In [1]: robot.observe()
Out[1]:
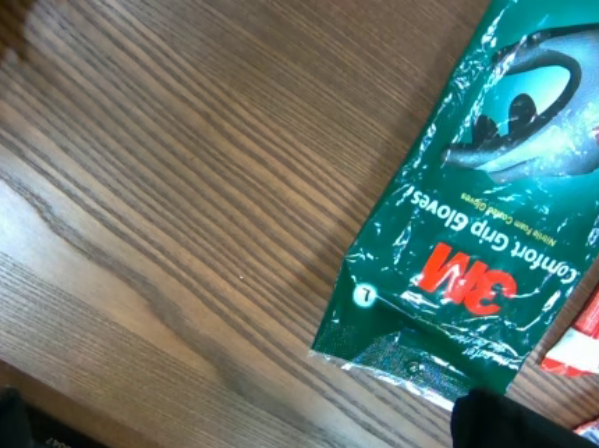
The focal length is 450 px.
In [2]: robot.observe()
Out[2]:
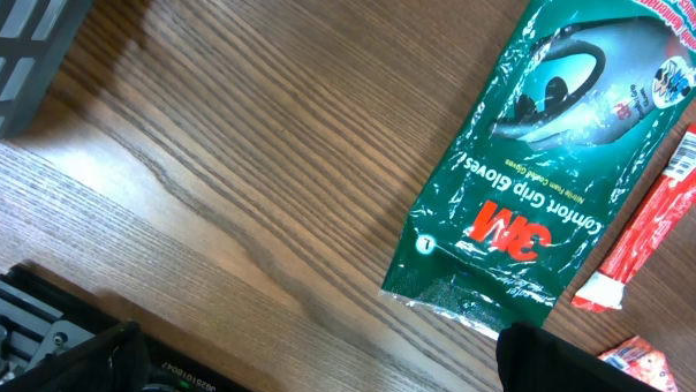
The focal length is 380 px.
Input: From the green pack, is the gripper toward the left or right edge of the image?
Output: left
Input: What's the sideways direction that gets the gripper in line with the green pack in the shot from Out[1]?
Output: right
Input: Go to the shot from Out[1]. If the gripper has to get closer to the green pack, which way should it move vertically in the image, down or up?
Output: up
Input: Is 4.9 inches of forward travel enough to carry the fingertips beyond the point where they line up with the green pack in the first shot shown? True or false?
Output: False.
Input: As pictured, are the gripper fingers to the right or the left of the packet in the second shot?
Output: left
